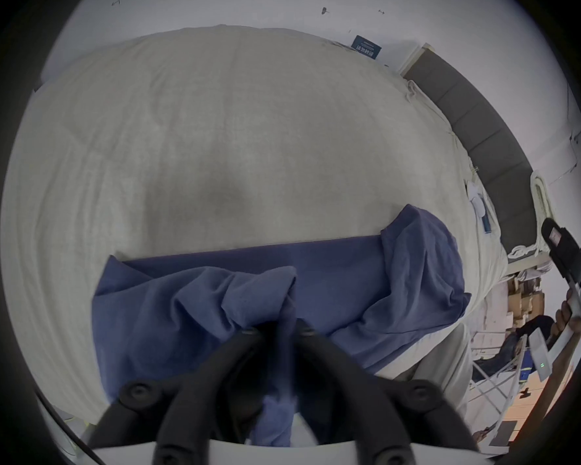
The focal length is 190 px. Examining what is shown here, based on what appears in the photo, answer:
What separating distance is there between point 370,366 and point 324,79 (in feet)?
1.691

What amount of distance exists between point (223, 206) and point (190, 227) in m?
0.035

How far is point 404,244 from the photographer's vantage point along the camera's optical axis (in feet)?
0.619

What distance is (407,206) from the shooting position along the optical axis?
0.702 feet

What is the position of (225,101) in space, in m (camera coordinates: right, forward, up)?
(-0.087, 0.206, 0.183)

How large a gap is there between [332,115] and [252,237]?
0.249 meters

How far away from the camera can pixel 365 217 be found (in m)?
0.217

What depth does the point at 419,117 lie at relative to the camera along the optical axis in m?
0.452

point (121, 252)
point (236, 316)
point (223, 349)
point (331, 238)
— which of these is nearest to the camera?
point (223, 349)

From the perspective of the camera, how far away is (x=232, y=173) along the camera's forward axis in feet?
0.576

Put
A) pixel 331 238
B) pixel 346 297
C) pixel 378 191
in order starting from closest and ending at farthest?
pixel 346 297 < pixel 331 238 < pixel 378 191

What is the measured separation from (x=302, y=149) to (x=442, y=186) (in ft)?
1.222

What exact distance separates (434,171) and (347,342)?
43.6 cm

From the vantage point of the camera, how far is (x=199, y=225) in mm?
149

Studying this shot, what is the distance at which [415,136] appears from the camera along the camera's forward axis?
1.225 feet

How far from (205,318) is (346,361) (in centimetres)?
9.0

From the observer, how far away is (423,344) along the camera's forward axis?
19.9 cm

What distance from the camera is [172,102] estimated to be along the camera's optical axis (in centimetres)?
17.9

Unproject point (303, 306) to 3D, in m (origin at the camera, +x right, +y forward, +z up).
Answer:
(0.012, 0.154, -0.065)

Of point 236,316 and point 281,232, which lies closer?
point 236,316

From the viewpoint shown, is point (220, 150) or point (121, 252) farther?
point (220, 150)

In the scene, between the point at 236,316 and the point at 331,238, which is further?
the point at 331,238

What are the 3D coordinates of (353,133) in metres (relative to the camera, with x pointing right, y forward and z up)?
(0.104, 0.268, 0.162)
